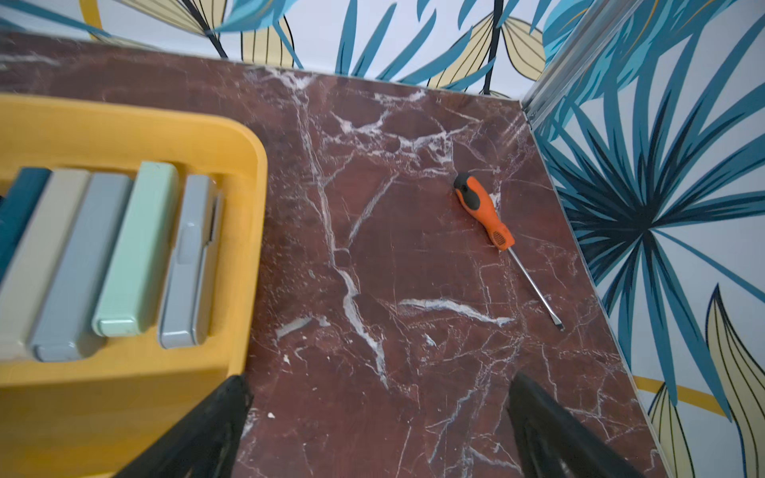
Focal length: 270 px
Where does the orange-handled screwdriver sit laterally compared with the fingertips?
(1) left by 11.9 centimetres (2) right by 11.9 centimetres
-> (2)
What's the along-axis gap between the gripper tips and the orange-handled screwdriver?
(1) 24.6 centimetres (2) 16.1 centimetres
-> (1)
